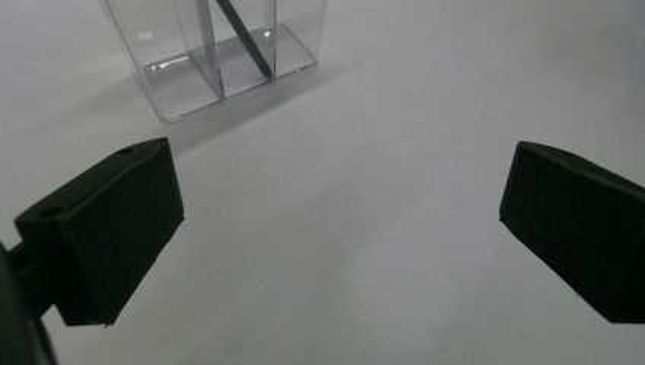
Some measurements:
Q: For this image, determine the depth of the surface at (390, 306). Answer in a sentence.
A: The camera sees the surface at (390, 306) at a depth of 176 millimeters.
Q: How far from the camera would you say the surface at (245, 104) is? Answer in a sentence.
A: The camera is separated from the surface at (245, 104) by 235 millimeters.
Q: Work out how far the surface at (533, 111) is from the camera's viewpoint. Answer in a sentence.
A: From the look of it, the surface at (533, 111) is 265 millimeters from the camera.
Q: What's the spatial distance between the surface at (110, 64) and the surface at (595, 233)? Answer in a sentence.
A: Going straight from the surface at (110, 64) to the surface at (595, 233) covers 287 millimeters.
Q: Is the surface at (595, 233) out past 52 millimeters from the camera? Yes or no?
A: Yes.
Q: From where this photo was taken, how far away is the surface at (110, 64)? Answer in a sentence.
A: The camera's distance to the surface at (110, 64) comes out to 238 millimeters.
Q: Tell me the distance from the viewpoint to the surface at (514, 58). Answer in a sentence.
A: The distance from the camera to the surface at (514, 58) is 298 millimeters.
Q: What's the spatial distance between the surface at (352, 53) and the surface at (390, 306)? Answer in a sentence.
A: The surface at (352, 53) and the surface at (390, 306) sit about 200 millimeters from each other.
